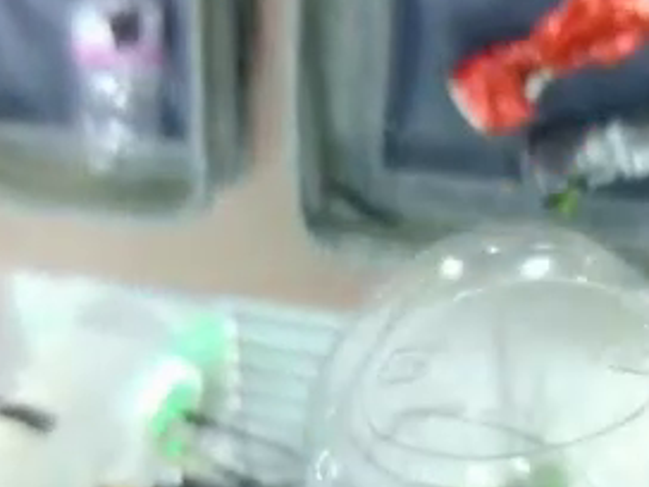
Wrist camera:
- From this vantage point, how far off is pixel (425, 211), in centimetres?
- 56.5 cm
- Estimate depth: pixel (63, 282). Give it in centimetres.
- 87.8 cm
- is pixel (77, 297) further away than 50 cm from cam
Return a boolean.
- True
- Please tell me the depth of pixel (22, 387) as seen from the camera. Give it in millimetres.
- 761 mm
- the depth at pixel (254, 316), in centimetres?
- 82.5 cm
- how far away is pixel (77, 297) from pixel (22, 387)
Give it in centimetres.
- 13.8 cm
